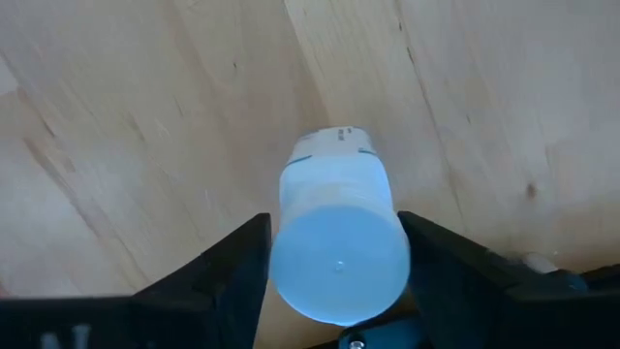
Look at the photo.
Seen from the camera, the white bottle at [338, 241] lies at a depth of 8.2cm.
